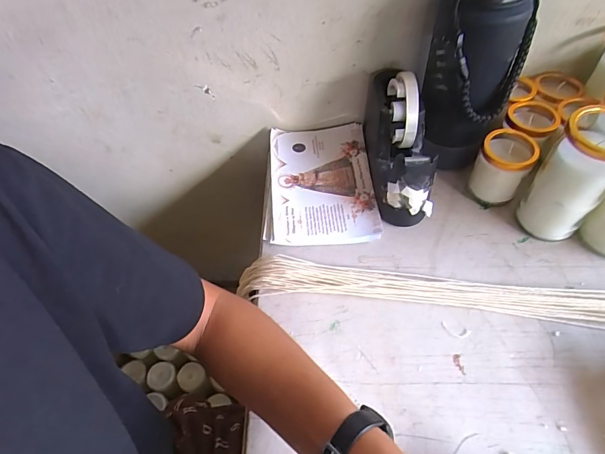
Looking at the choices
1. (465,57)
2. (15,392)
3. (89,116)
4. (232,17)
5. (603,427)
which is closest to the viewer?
(15,392)

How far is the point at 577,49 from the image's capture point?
0.530m

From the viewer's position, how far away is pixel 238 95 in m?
0.579

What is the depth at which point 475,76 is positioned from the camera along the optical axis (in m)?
0.429

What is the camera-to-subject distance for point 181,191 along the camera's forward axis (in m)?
0.749

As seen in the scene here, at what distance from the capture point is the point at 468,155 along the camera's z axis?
1.696 feet

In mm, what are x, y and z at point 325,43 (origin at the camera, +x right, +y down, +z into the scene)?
(32, -250, 523)

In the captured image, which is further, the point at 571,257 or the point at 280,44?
the point at 280,44

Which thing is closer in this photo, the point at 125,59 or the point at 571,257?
the point at 571,257

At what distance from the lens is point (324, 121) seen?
616 millimetres

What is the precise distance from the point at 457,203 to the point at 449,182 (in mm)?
37

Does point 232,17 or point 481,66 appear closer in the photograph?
point 481,66

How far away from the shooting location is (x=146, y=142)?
64.5cm

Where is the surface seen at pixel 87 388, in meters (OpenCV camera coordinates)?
(-0.135, 0.101, 0.241)

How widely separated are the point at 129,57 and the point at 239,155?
218 millimetres

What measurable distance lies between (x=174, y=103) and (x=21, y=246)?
1.409ft

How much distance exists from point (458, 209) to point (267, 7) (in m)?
0.351

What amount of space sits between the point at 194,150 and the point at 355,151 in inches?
11.03

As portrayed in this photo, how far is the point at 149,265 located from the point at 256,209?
0.474 m

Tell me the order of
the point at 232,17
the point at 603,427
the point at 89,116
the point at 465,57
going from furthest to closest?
the point at 89,116
the point at 232,17
the point at 465,57
the point at 603,427

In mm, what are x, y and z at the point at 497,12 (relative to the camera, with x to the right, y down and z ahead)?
(201, -221, 395)

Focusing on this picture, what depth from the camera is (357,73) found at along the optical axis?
1.825ft

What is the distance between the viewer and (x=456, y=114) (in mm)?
461
